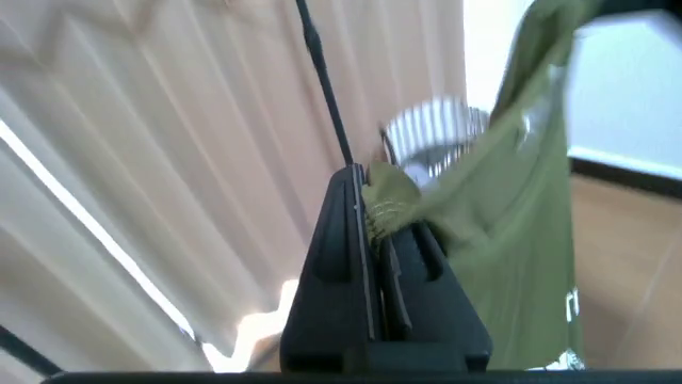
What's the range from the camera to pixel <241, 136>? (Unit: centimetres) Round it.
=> 90
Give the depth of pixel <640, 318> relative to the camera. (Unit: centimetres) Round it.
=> 88
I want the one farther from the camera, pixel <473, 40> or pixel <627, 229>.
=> pixel <473, 40>
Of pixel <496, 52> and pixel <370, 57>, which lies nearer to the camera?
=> pixel <370, 57>
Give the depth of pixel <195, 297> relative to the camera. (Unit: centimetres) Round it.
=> 96
